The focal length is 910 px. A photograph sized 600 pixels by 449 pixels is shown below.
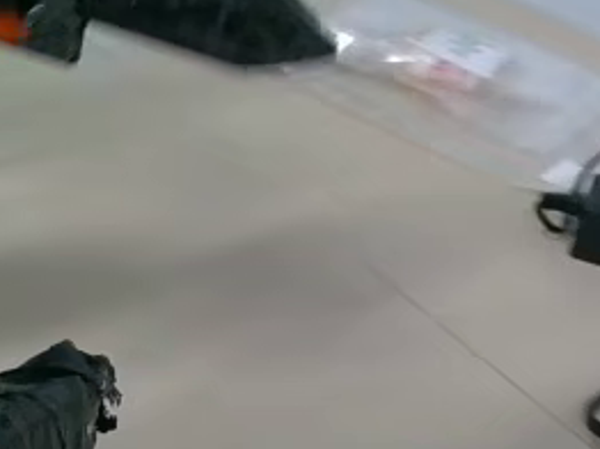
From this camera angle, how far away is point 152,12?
25.5cm

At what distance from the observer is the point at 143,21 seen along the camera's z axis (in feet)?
0.841

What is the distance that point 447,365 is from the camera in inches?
13.44

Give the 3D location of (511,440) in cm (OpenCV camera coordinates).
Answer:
(7.3, 7.5, 30.6)

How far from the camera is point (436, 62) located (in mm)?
602

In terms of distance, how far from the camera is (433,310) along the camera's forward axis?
37.4 centimetres

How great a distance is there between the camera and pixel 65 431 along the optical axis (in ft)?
0.275

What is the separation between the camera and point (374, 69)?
0.594m

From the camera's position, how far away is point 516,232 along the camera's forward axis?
445 millimetres

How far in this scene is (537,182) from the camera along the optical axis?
501mm
